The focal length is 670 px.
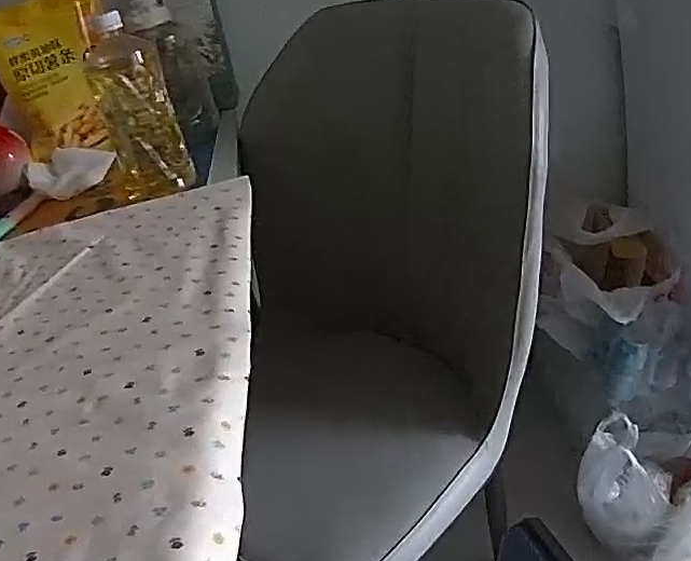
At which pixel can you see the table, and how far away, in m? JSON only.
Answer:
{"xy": [39, 418], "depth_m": 0.431}

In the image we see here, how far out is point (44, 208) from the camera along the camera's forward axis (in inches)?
33.23

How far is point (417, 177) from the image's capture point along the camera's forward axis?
840mm

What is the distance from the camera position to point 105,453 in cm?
39.0

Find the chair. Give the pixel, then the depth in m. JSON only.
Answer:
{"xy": [395, 299], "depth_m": 0.931}

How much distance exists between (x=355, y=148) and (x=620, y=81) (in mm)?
648

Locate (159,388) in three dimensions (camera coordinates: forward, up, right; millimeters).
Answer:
(441, -75, -128)

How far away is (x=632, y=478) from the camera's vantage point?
92.7 centimetres

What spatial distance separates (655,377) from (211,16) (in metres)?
0.947

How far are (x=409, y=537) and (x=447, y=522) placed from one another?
2.67 inches

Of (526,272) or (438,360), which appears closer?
(526,272)

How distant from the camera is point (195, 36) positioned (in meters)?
1.014

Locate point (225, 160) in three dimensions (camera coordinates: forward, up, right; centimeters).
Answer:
(85.3, 15.9, -15.4)

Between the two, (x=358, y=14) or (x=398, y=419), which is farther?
(x=358, y=14)

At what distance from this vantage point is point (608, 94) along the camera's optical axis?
1194 millimetres

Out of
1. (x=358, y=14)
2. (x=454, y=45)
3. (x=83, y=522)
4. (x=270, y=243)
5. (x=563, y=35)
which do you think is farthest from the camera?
(x=563, y=35)

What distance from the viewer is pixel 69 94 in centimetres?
90.4

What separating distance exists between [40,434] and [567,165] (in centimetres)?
112.8

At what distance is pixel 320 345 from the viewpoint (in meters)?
0.964
